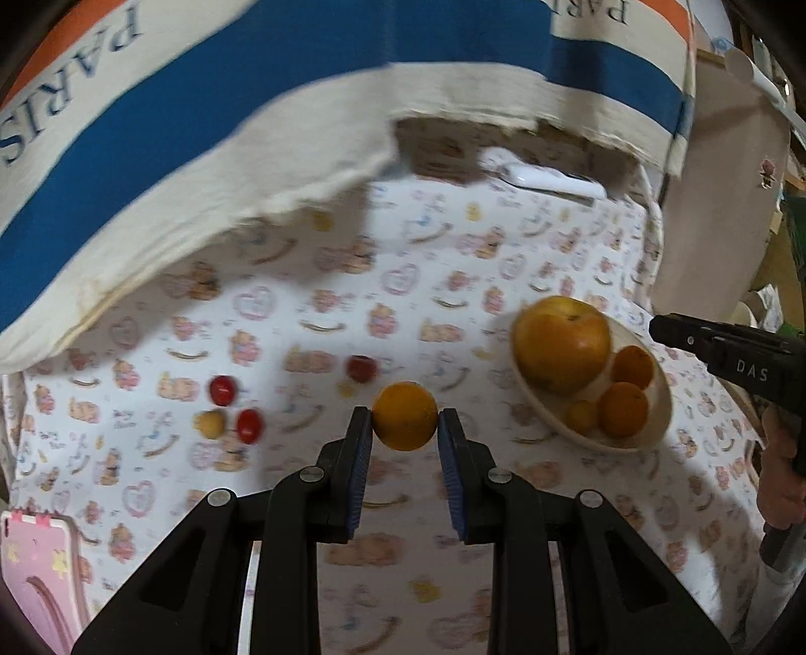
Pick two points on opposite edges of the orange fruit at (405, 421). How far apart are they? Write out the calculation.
Real size ≈ 2.9 cm
Edge pixels: (405, 381), (405, 450)
Apparent size = 450 - 381 = 69 px
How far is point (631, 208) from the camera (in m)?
0.34
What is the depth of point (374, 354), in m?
0.29
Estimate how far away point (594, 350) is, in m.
0.21
